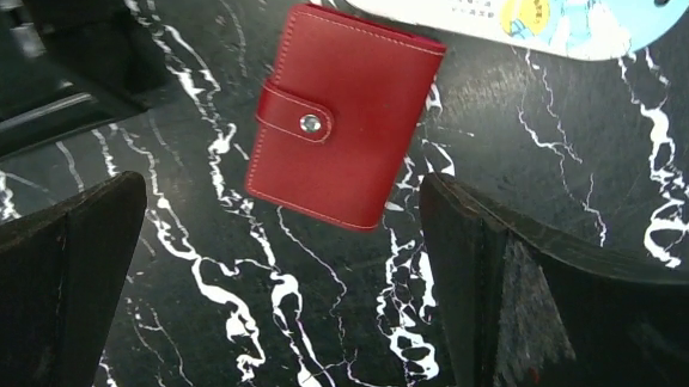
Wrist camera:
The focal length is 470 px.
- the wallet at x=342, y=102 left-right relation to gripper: right
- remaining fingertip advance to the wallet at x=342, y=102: 0.072 meters
